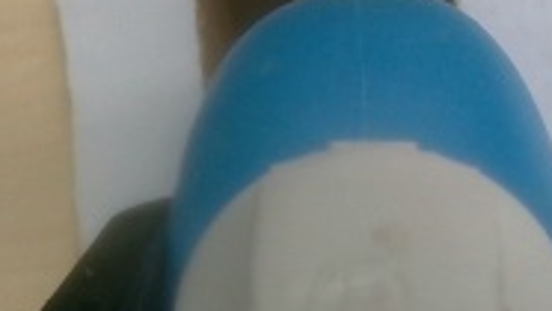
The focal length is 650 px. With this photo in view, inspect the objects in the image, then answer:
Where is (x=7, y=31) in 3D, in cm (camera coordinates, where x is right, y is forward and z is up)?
(-19.3, 48.0, 8.9)

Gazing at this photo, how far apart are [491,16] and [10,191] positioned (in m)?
0.344

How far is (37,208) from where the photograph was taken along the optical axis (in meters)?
0.450

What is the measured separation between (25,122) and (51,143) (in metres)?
0.027

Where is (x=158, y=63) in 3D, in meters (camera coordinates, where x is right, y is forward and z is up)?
(-0.079, 0.445, 0.061)

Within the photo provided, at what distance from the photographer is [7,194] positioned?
457 millimetres

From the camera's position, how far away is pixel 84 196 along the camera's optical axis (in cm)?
43.6

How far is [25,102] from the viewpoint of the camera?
46.7cm

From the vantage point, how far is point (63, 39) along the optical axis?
46.7 centimetres

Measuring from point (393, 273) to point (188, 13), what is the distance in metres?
0.410

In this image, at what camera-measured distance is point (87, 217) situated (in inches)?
17.06

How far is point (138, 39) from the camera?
45.1 cm

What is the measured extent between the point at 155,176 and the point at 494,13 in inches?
9.49

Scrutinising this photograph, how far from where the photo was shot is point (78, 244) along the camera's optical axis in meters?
0.436

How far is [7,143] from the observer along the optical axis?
46.4 cm

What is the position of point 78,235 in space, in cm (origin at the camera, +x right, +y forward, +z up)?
(-13.4, 43.7, -5.5)
